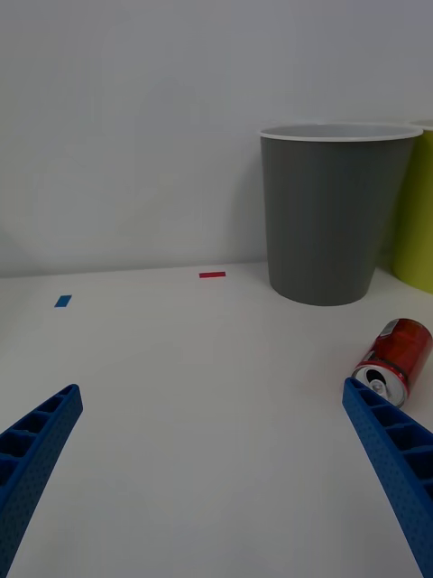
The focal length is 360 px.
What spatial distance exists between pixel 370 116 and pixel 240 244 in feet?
0.96

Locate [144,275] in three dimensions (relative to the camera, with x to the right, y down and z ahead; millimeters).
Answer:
(-126, -27, 637)

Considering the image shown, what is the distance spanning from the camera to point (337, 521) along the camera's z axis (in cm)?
25.7

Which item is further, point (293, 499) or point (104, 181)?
point (104, 181)

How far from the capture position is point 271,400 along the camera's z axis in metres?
0.36

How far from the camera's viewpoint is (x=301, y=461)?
0.981 feet

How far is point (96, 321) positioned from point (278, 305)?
0.27 metres

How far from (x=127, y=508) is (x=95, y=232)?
0.47m

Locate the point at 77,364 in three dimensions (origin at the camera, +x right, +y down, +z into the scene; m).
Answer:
(-0.167, 0.089, 0.428)

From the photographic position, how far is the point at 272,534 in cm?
25.1

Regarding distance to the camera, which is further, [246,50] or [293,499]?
[246,50]

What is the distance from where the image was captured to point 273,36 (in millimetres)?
501

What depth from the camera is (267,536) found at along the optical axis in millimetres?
250

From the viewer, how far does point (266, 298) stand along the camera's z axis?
545mm

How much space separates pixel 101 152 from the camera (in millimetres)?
566

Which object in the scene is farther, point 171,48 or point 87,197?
point 87,197

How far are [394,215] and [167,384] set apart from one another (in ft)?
1.47

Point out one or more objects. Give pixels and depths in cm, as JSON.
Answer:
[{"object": "gray bin", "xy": [326, 226], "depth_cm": 44.9}, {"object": "can", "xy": [395, 358], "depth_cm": 33.8}]
